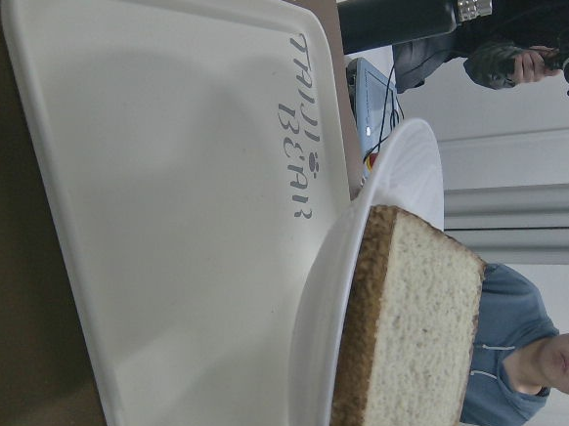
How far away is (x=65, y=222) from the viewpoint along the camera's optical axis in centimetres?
14.4

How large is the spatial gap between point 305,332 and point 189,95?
0.125 meters

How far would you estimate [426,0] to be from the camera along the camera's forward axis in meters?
0.585

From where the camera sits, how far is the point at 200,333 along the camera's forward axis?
0.713 ft

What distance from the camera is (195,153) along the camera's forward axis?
21.9 centimetres

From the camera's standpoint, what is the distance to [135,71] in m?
0.186

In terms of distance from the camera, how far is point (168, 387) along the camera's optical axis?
195mm

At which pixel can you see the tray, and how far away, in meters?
(161, 181), 0.198 meters

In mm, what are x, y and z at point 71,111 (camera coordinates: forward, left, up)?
(158, 74, 35)

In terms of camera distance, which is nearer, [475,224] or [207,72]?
[207,72]

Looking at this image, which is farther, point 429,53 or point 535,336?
point 535,336

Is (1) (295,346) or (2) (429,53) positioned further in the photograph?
(2) (429,53)

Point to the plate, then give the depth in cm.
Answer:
[397,181], 20.1 cm

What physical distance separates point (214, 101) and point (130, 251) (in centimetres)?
9.6

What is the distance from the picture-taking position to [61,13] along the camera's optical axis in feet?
0.511

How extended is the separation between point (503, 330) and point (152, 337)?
53.00 inches

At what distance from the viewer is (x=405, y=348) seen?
15.8cm

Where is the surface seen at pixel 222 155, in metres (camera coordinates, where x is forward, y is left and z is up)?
(0.240, 0.033, 0.030)

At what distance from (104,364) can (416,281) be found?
114 millimetres
